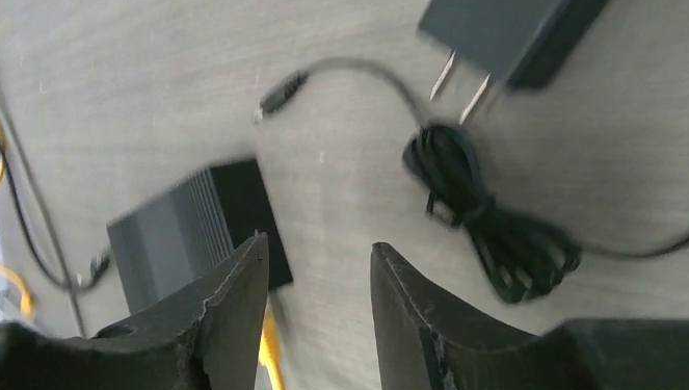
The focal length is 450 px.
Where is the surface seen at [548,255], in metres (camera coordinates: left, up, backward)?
(-0.060, -0.018, -0.135)

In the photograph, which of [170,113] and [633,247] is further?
[170,113]

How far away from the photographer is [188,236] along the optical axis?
0.751ft

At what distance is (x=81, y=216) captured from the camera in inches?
15.64

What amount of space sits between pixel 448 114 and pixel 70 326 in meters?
0.498

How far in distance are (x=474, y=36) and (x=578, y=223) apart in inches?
2.46

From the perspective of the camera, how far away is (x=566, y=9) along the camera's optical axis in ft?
0.356

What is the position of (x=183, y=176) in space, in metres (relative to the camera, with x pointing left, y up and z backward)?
(0.099, 0.012, -0.272)

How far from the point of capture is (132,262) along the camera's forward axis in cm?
27.9

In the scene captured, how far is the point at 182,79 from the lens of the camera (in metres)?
0.255

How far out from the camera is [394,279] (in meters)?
0.103

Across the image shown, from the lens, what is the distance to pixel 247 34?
21.3 centimetres

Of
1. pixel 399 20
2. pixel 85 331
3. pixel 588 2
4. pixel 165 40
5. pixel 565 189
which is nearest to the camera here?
pixel 588 2

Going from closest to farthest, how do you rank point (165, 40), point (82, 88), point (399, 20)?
point (399, 20) → point (165, 40) → point (82, 88)

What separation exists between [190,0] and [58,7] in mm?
196

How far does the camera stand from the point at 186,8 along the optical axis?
242mm

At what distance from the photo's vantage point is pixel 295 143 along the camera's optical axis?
205 mm

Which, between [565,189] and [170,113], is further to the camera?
[170,113]

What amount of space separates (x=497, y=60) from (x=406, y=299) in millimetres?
67

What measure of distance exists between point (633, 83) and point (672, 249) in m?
0.045

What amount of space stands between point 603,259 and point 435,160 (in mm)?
56

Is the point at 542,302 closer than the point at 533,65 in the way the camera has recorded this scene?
No

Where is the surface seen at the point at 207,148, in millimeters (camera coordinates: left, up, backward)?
(78, 26, -251)
